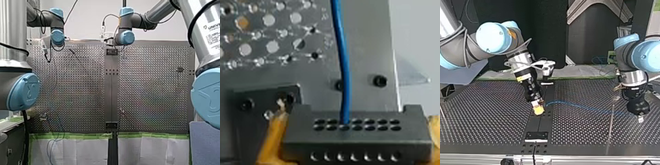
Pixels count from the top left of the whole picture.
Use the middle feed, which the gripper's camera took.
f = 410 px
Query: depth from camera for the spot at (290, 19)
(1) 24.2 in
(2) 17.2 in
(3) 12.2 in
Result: (3) 12.2 in
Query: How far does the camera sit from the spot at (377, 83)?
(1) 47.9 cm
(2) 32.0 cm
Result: (2) 32.0 cm
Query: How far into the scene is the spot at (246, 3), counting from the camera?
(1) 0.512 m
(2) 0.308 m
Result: (2) 0.308 m
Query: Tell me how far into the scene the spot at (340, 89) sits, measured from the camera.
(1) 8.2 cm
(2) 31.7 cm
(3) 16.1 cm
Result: (2) 31.7 cm
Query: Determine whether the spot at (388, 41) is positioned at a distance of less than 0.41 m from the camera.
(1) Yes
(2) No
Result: (1) Yes
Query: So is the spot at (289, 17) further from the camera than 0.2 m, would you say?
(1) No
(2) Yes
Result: (2) Yes
